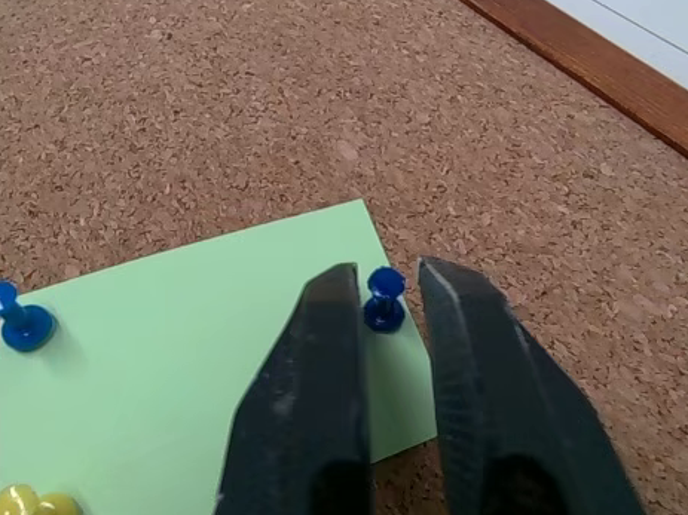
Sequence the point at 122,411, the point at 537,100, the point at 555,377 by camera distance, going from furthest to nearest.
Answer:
the point at 537,100 → the point at 122,411 → the point at 555,377

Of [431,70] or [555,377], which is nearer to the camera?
[555,377]

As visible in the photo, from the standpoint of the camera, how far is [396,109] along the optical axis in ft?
0.47

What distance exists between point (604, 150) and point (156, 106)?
109 mm

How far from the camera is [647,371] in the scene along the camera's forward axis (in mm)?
109

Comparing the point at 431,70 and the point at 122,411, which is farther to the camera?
the point at 431,70

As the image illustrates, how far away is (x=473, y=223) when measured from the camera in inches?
4.94

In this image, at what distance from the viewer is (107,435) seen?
0.10 metres

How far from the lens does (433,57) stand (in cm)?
15.4

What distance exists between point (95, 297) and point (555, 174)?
102 mm

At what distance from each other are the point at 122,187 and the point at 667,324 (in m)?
0.12

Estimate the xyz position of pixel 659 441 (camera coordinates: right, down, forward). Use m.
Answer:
(0.054, 0.031, 0.102)

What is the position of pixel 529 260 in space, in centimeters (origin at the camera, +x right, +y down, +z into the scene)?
(3.8, 0.1, 12.1)

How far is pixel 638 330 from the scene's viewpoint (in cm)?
11.3

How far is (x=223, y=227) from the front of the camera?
12.3 centimetres

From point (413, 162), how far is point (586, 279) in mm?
45

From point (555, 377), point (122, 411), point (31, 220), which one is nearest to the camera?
point (555, 377)

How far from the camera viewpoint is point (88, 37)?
0.507ft

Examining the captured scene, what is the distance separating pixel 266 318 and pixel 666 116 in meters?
0.11

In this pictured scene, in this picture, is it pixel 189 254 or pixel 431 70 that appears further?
pixel 431 70

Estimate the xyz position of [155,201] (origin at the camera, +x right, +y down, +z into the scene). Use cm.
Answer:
(-4.1, -1.2, 12.6)

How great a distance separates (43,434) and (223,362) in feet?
0.10

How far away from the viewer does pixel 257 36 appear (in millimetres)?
157
